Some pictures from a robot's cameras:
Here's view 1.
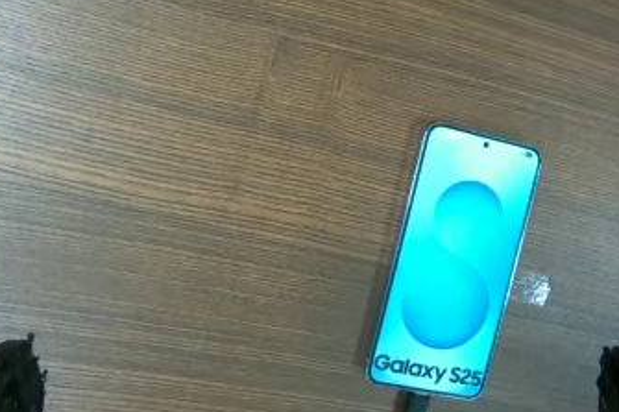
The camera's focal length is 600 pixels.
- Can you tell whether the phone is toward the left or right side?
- right
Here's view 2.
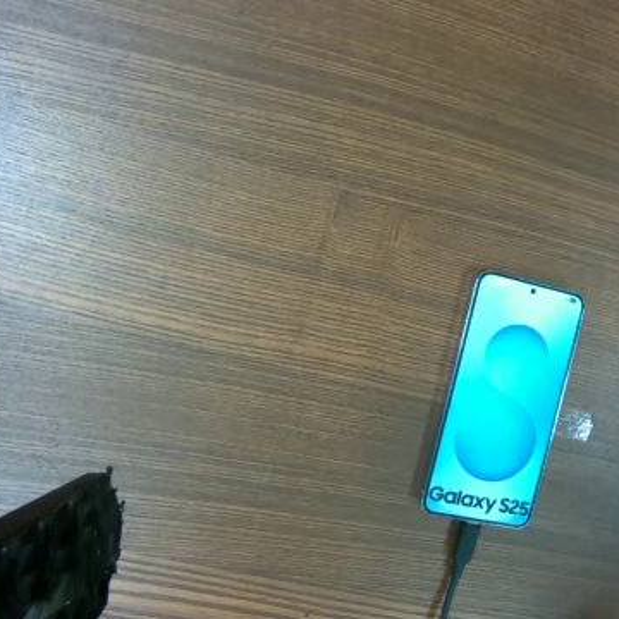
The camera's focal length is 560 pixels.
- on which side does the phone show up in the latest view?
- right
